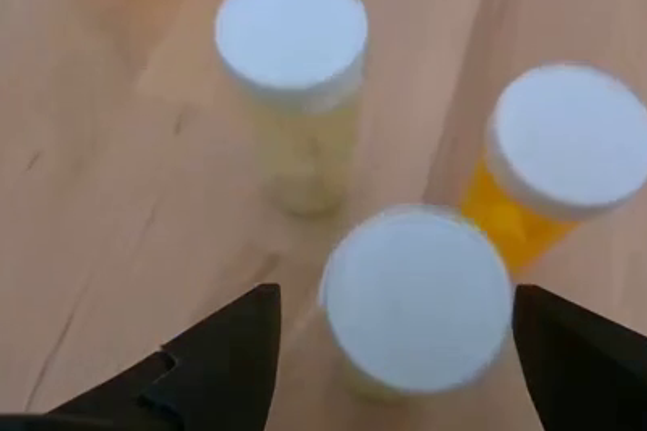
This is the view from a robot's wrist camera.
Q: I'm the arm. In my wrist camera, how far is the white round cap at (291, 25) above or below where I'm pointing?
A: Shift 5.5 cm up to line up.
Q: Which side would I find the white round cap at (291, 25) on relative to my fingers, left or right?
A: From what I can see, left.
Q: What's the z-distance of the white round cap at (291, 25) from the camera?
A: That's 8.9 cm.
